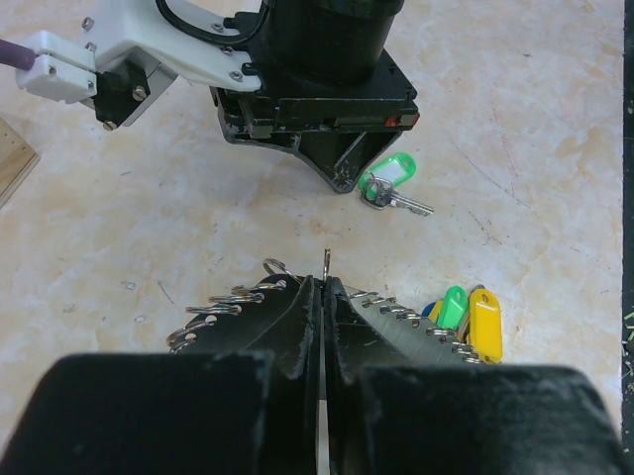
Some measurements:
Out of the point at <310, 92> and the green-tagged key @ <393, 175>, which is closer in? the point at <310, 92>
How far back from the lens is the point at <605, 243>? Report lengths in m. 0.271 meters
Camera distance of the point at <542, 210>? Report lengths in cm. 28.3 centimeters
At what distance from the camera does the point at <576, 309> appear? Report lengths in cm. 25.0 centimeters
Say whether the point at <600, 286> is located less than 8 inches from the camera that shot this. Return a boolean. false
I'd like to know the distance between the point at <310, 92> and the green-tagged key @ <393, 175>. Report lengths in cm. 13.0 centimeters
